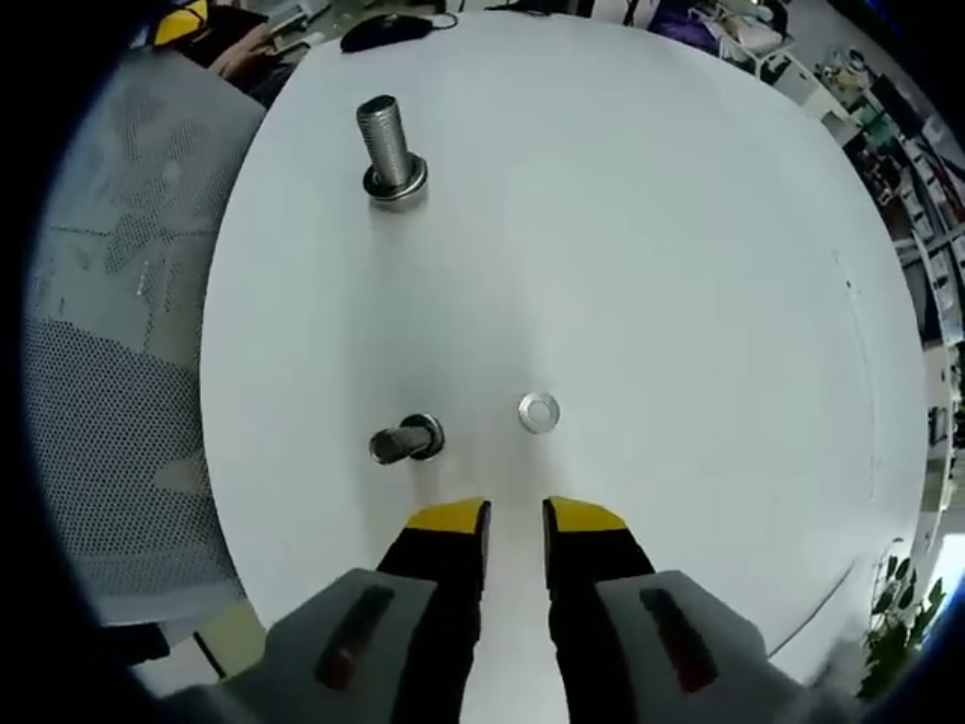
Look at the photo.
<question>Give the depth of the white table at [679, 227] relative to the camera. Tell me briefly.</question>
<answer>Looking through the camera, the white table at [679, 227] is about 17.2 cm away.</answer>
